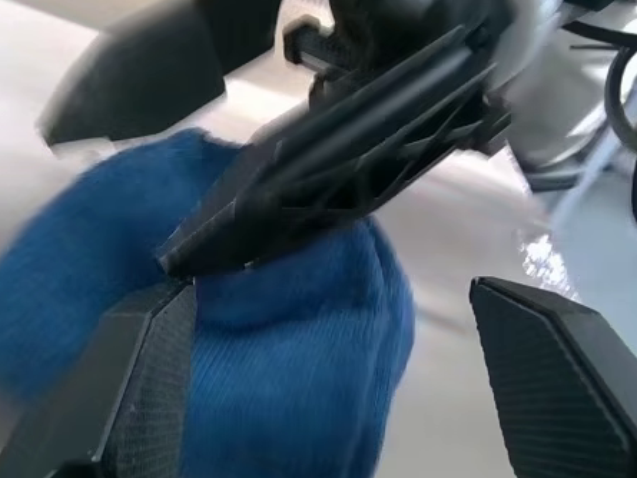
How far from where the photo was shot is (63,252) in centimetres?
11.2

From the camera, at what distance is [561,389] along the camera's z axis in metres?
0.07

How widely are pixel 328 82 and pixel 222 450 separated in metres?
0.09

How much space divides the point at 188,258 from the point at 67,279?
3.0 cm

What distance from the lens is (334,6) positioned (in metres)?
0.13

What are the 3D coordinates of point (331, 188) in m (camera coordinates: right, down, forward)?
(0.002, -0.009, 0.101)

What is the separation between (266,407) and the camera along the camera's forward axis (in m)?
0.11

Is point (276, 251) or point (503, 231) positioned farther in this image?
point (503, 231)

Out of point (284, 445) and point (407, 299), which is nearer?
point (284, 445)

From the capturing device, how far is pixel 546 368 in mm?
77

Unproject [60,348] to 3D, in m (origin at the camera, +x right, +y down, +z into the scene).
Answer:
(-0.049, 0.021, 0.103)

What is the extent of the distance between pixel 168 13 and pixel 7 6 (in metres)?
0.20

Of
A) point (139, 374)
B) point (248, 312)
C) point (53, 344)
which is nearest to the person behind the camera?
point (139, 374)

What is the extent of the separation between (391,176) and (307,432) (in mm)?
54

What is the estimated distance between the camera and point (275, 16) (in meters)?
0.15

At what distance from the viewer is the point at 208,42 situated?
14.9cm

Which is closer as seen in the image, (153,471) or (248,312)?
(153,471)

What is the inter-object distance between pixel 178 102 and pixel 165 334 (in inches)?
3.30

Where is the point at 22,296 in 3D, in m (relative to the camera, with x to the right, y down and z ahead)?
(-0.058, 0.011, 0.105)

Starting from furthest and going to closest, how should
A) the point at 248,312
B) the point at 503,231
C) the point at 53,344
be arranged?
the point at 503,231, the point at 248,312, the point at 53,344

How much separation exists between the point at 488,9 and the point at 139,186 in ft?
0.27

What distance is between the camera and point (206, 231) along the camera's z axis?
0.10 metres

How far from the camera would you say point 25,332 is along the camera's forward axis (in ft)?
0.34
